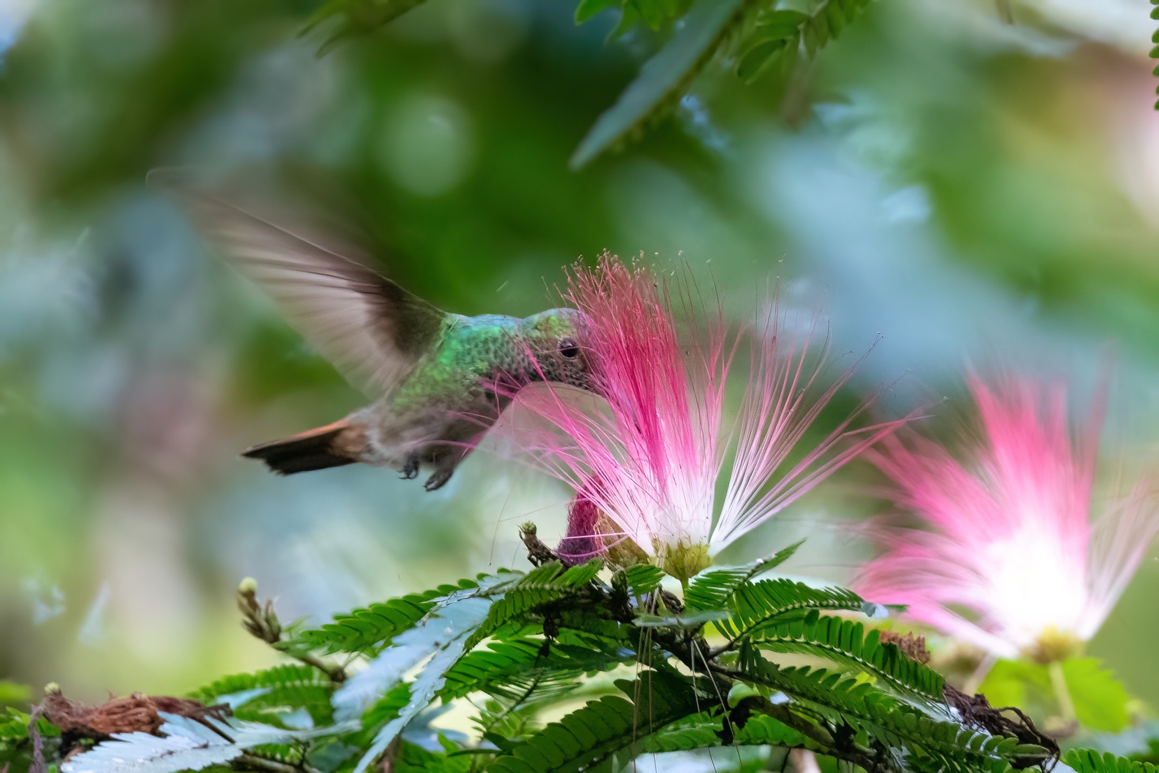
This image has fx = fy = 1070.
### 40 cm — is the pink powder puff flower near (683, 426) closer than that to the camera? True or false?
true

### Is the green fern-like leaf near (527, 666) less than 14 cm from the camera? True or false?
false

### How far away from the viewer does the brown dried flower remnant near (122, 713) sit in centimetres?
Approximately 20.2 cm.

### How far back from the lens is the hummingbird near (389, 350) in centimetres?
Roughly 26.7 cm from the viewpoint.

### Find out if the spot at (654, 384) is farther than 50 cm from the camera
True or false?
false

